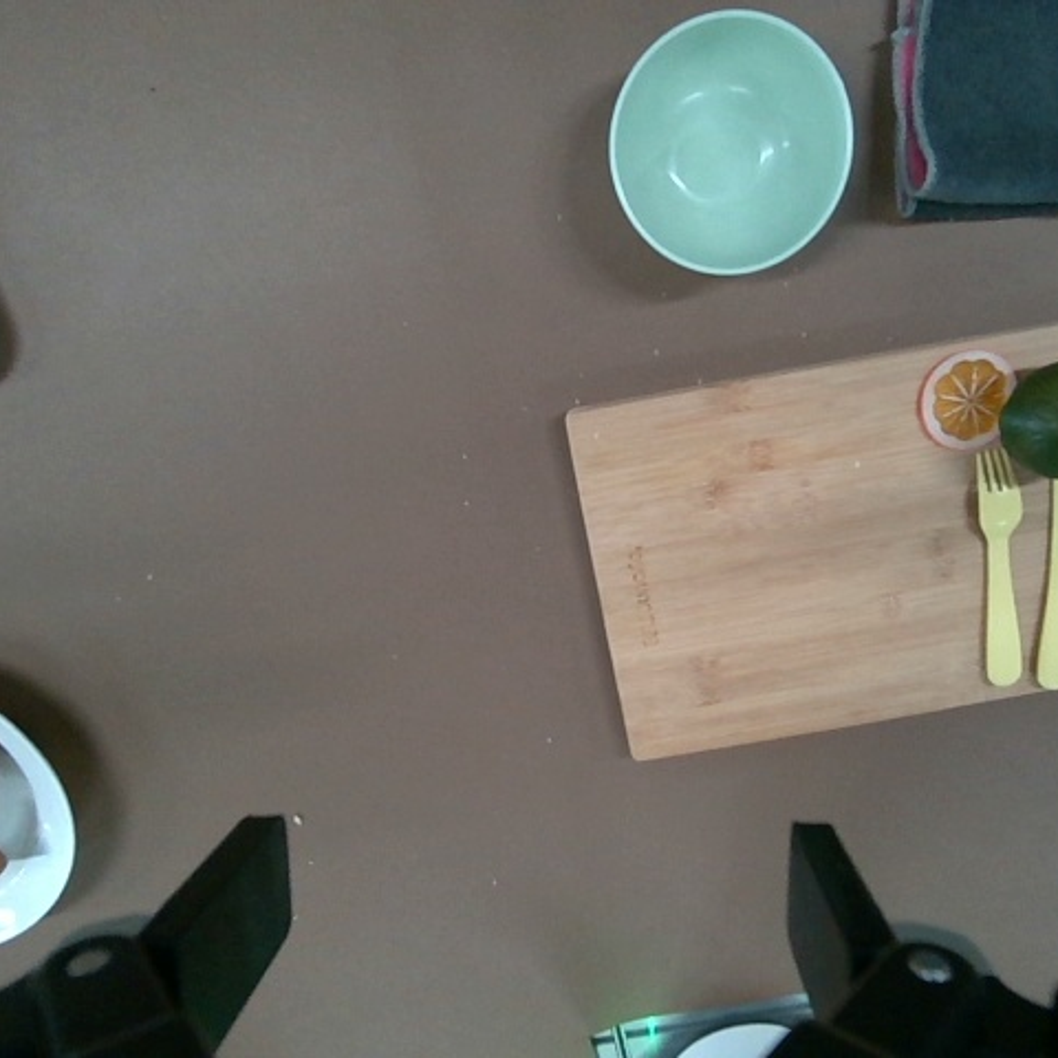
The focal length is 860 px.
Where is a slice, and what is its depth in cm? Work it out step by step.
Pixel: (966, 386)
Opposite edges: (948, 445), (979, 351)
Size in the image = √((979 − 948)² + (445 − 351)²) = 99 px
Physical size ≈ 5.6 cm
Distance from the camera = focal length × physical size / size in the image = 860 × 5.6 / 99 = 48.6 cm
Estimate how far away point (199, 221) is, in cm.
47.3
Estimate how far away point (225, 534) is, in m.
0.528
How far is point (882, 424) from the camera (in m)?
0.501
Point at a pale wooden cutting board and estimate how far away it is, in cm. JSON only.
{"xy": [785, 541], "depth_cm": 52.2}
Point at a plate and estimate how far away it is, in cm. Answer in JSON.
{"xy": [27, 803], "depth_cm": 56.8}
